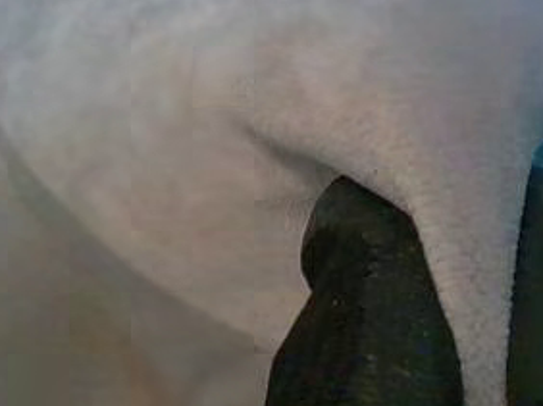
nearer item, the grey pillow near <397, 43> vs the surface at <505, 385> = The surface at <505, 385>
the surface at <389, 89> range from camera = 7.8 centimetres
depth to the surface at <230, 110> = 10.8 centimetres
